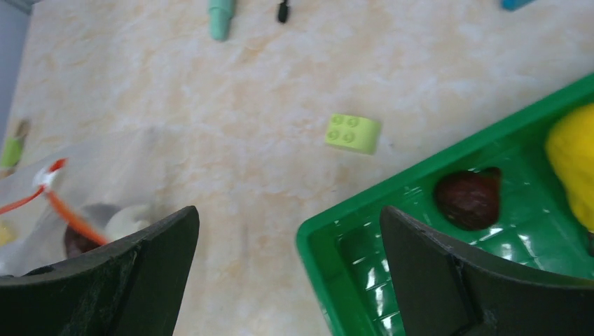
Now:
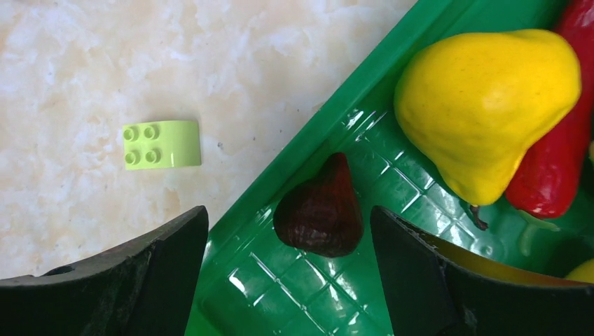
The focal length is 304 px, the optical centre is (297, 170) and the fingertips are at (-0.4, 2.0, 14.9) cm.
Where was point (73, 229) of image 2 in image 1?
[263, 173]
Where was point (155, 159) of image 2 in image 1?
[349, 140]
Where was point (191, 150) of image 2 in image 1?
[372, 142]
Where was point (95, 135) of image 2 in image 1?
[302, 116]
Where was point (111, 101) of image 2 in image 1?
[320, 97]
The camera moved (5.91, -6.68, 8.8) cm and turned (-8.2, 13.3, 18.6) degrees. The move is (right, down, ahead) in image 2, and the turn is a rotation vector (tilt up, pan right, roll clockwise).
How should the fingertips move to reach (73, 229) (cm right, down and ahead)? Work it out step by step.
Match in image 1: (263, 173)
Lens distortion: small
Without the rotation = (263, 173) rotated by (8.2, -13.3, -18.6) degrees = (185, 152)
Parallax in x = 185 − 73 = 112 px
Pixels from centre = 185 − 297 = -112 px
Depth = (focal length × move right − pixels from centre × move ahead) ÷ parallax = (304 × 5.91 − (-112) × 8.8) ÷ 112 = (1796.64 − (-985.6)) ÷ 112 = 2782.24 ÷ 112 = 24.8 cm
Right of the camera ≈ -18.5 cm
Down from the camera ≈ 4.9 cm
Offset = (right, down, depth) − fingertips = (-18.5, 4.9, 24.8) − (-0.4, 2.0, 14.9) = (-18.1, 2.9, 9.9) cm
Between the fingers? no
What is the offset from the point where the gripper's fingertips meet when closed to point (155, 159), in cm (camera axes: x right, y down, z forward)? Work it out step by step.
Match in image 1: (349, 140)
Lens distortion: small
Without the rotation = (349, 140) rotated by (8.2, -13.3, -18.6) degrees = (260, 92)
Parallax in x = 260 − 155 = 105 px
Pixels from centre = 260 − 297 = -37 px
Depth = (focal length × move right − pixels from centre × move ahead) ÷ parallax = (304 × 5.91 − (-37) × 8.8) ÷ 105 = (1796.64 − (-325.6)) ÷ 105 = 2122.24 ÷ 105 = 20.2 cm
Right of the camera = (x − centre x) × depth ÷ focal length = (155 − 297) × 20.2 ÷ 304 = -9.4 cm
Down from the camera = (y − centre y) × depth ÷ focal length = (159 − 170) × 20.2 ÷ 304 = -0.7 cm
Offset = (right, down, depth) − fingertips = (-9.4, -0.7, 20.2) − (-0.4, 2.0, 14.9) = (-9.0, -2.7, 5.3) cm
Between the fingers? no
